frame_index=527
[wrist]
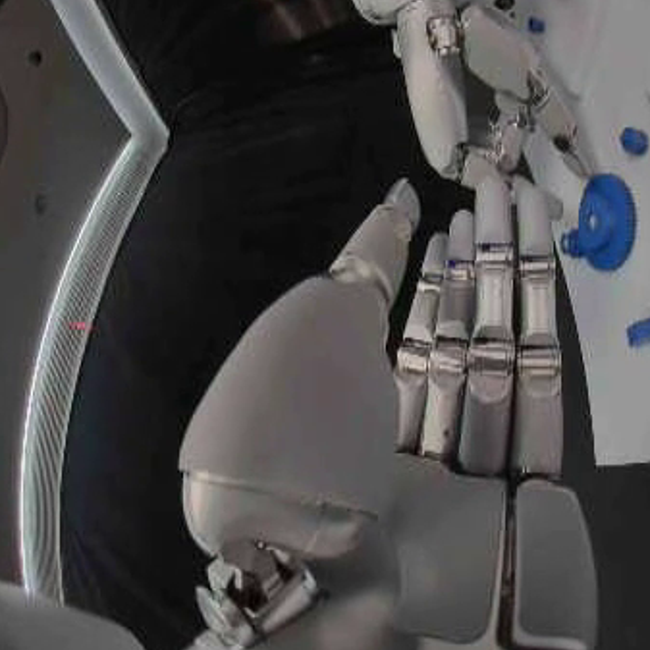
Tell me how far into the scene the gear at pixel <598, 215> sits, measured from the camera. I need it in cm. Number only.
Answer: 11.3
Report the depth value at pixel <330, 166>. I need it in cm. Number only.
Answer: 89.8
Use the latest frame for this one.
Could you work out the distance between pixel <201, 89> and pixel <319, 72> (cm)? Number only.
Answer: 66.2
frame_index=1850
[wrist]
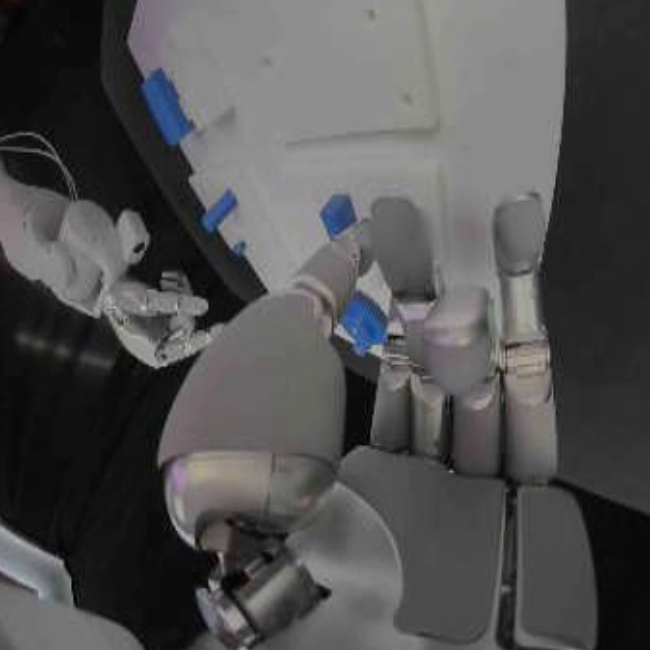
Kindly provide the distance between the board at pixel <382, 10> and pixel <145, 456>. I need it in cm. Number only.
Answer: 138.1
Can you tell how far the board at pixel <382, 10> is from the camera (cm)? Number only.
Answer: 7.2
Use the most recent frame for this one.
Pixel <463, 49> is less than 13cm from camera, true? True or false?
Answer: True
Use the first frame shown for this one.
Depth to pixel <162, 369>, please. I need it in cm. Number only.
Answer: 84.3
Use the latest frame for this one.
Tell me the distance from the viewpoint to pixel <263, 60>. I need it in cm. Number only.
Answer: 12.0
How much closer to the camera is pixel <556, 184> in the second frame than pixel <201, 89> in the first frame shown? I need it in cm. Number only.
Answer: 106.1
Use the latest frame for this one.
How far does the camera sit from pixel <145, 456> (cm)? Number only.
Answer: 100.5
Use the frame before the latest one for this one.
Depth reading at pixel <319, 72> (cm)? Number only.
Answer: 105.4
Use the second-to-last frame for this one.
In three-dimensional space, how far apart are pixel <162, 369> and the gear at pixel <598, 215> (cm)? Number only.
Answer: 107.6
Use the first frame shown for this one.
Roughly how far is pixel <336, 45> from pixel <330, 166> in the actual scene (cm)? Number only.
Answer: 56.6
